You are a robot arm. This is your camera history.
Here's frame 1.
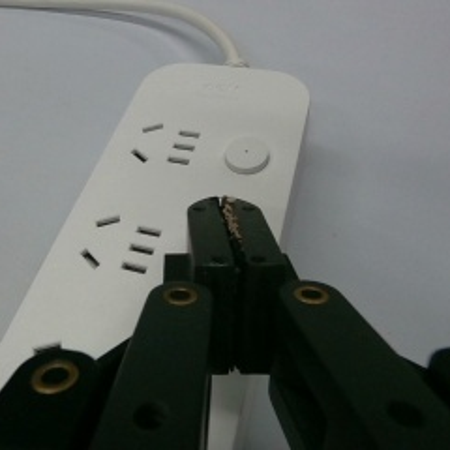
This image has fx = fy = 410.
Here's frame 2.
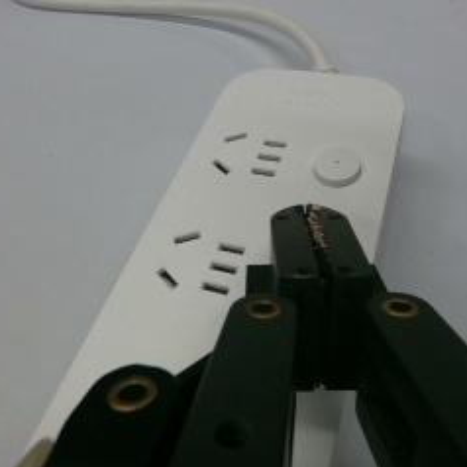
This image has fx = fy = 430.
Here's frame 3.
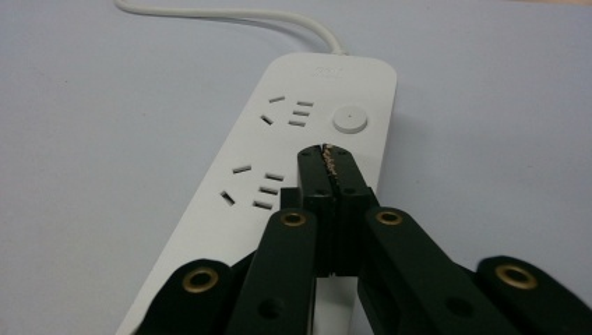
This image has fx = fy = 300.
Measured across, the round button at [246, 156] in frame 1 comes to 0.015 metres.
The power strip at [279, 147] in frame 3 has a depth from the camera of 0.126 metres.
